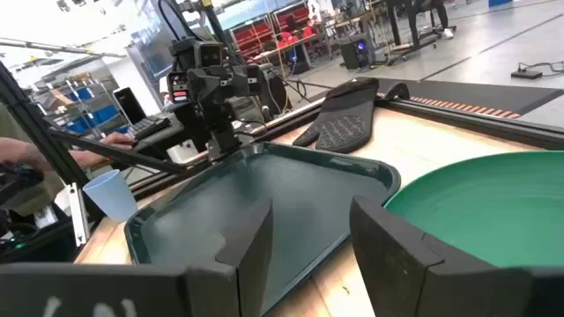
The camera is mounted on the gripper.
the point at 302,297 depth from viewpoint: 29.8cm
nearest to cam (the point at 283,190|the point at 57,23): the point at 283,190
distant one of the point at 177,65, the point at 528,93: the point at 528,93
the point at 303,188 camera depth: 47.3cm
